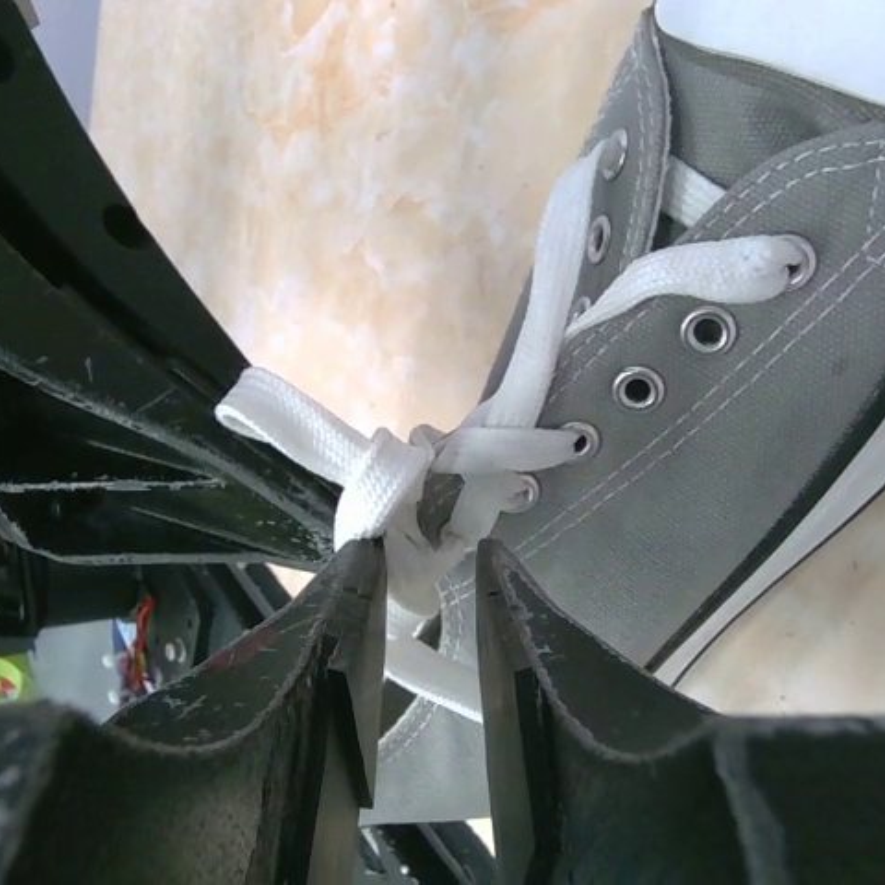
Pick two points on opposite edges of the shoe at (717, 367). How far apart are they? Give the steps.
Real size ~ 8.2 cm
Opposite edges: (555, 188), (851, 515)
Size in pixels = sqrt((851 - 555)**2 + (515 - 188)**2) = 441 px
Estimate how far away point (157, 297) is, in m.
0.145
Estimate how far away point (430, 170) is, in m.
0.271
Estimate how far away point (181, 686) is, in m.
0.082
